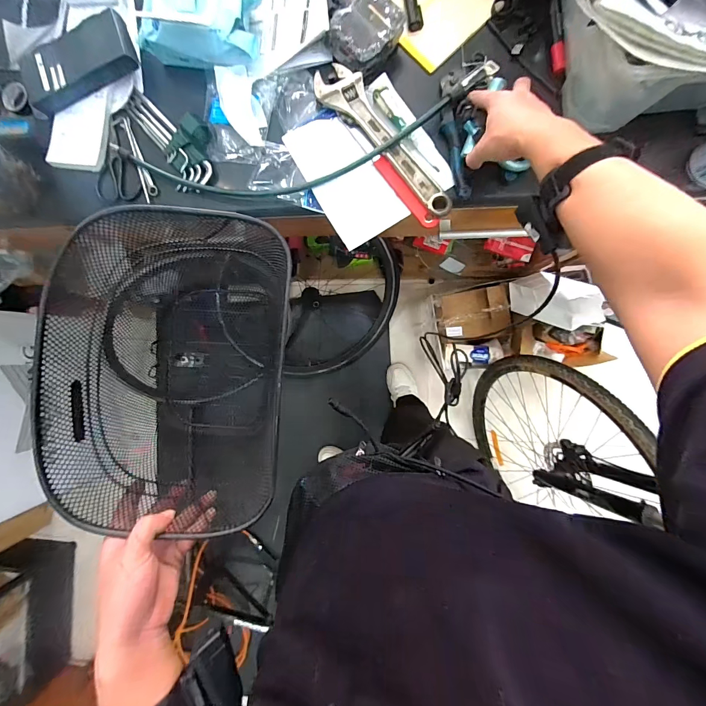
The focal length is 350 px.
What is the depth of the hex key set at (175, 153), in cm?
58.9
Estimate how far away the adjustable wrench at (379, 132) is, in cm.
52.1
